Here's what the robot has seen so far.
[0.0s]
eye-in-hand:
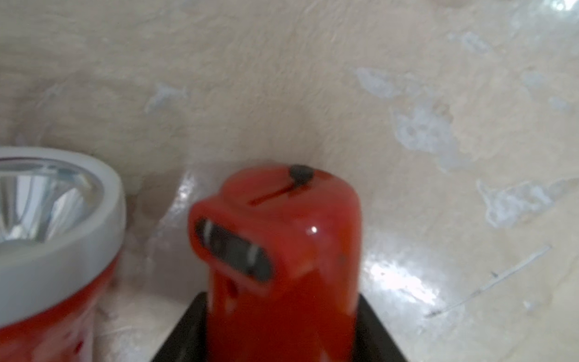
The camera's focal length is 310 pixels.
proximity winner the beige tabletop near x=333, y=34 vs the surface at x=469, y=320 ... The beige tabletop near x=333, y=34
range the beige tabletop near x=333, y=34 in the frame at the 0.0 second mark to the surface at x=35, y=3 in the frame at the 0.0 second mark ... 0.080 m
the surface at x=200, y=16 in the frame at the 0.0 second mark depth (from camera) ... 0.077 m
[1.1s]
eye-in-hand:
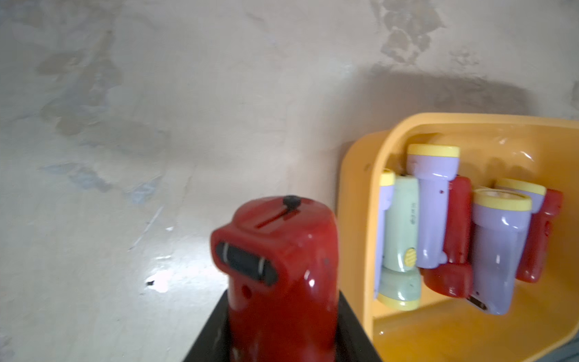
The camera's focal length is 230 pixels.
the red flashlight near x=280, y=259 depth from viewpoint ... 0.056 m
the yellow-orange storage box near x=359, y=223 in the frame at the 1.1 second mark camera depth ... 0.182 m
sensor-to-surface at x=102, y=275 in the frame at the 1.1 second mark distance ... 0.176 m
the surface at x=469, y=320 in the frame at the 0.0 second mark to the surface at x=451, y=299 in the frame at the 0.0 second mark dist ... 0.010 m
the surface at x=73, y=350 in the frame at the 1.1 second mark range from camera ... 0.175 m
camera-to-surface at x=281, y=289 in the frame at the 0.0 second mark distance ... 0.070 m
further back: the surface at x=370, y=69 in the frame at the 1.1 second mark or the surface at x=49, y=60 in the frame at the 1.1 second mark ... The surface at x=370, y=69 in the frame at the 1.1 second mark
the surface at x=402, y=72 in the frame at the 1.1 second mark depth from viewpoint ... 0.247 m
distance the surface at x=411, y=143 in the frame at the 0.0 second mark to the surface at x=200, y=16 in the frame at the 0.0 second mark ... 0.066 m
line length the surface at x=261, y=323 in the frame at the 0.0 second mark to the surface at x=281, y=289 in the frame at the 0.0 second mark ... 0.010 m
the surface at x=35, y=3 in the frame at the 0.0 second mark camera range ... 0.077 m
